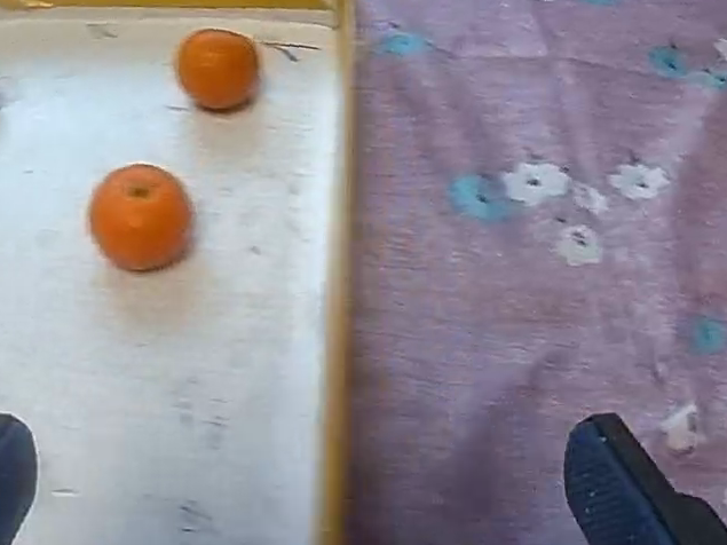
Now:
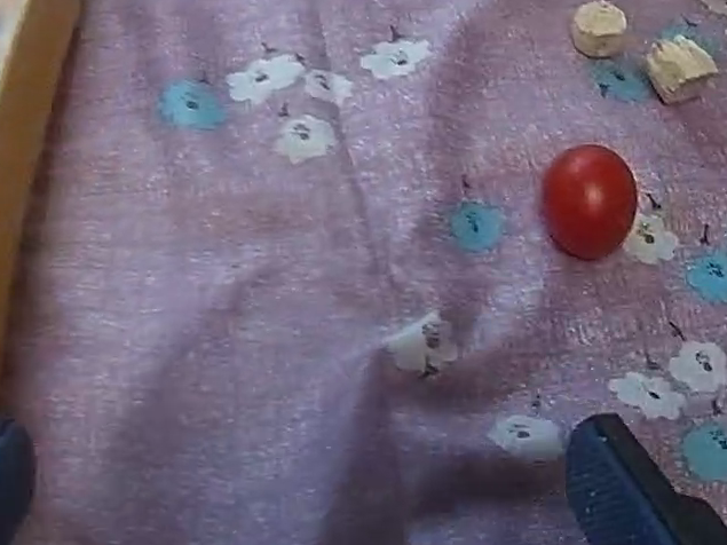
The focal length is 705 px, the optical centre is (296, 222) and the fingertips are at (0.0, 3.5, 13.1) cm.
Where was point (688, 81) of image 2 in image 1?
out of view
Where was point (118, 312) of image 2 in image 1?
[434, 380]
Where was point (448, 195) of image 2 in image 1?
[691, 307]
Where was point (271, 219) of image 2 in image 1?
[554, 311]
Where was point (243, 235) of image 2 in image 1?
[532, 323]
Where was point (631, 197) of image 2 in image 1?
out of view
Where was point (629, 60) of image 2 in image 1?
out of view
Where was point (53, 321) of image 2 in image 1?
[373, 383]
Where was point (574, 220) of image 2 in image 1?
out of view
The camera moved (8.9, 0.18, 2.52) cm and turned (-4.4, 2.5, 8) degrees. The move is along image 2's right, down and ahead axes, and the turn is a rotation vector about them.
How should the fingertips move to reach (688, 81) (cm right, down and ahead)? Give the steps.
Same point in image 1: out of view, so can't triangulate
Depth by eye ~ 22.0 cm
Right of the camera ~ 14.0 cm
Down from the camera ~ -5.0 cm
From the fingertips = (right, down, depth) - fingertips = (14.0, -5.0, 22.0) - (0.0, 3.5, 13.1) = (14.0, -8.5, 8.9) cm
Is that point where the fingertips would close? no
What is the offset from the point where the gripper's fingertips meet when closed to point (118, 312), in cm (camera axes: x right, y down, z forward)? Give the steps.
Same point in image 1: (434, 380)
Lens distortion: small
Without the rotation = (434, 380) rotated by (4.4, -2.5, -8) degrees = (417, 305)
Disparity in x = 417 - 118 = 299 px
Pixels from centre = 417 - 296 = 121 px
Depth = (focal length * move right - pixels from centre * move ahead) / disparity = (705 * 8.9 - 121 * 2.52) / 299 = (6274.5 - 304.92) / 299 = 5969.58 / 299 = 20.0 cm
Right of the camera ~ -5.2 cm
Down from the camera ~ 2.6 cm
From the fingertips = (right, down, depth) - fingertips = (-5.2, 2.6, 20.0) - (0.0, 3.5, 13.1) = (-5.2, -0.9, 6.9) cm
Is that point where the fingertips would close? no
